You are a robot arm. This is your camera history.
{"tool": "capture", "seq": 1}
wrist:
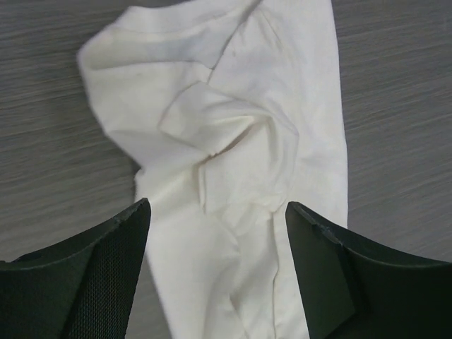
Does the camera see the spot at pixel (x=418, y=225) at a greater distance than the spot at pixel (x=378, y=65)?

yes

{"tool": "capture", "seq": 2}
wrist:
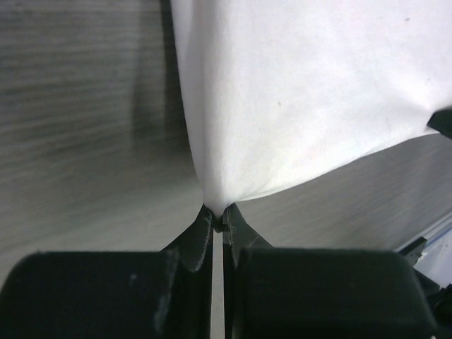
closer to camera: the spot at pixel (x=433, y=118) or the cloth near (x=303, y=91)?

the cloth near (x=303, y=91)

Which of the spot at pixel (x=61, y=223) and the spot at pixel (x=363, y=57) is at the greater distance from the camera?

the spot at pixel (x=363, y=57)

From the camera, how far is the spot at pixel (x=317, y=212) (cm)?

25.8 cm

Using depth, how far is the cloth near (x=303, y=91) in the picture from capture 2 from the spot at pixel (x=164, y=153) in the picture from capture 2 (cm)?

8.8 cm

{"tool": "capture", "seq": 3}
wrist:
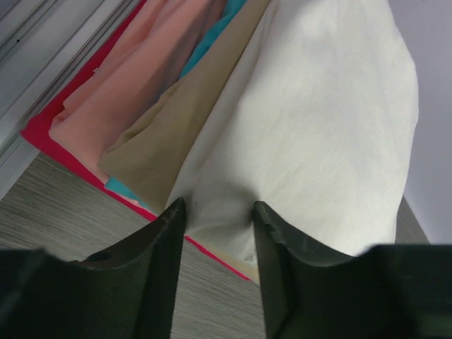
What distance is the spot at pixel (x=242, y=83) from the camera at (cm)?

14.4 cm

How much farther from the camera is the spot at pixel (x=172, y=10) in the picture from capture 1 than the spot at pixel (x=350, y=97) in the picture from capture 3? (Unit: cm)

7.5 cm

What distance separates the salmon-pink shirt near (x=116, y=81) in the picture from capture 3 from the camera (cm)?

16.5 cm

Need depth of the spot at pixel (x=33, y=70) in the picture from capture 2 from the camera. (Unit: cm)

10.1 cm

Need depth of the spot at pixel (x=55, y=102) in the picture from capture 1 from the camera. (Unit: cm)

23.9 cm

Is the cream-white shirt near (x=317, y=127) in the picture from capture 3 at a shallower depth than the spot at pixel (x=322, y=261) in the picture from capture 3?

no

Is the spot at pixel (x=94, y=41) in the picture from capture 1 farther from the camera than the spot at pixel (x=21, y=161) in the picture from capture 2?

yes

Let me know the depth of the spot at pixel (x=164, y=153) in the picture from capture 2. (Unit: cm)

14.5 cm

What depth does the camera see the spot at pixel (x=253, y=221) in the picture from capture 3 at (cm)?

13.3 cm

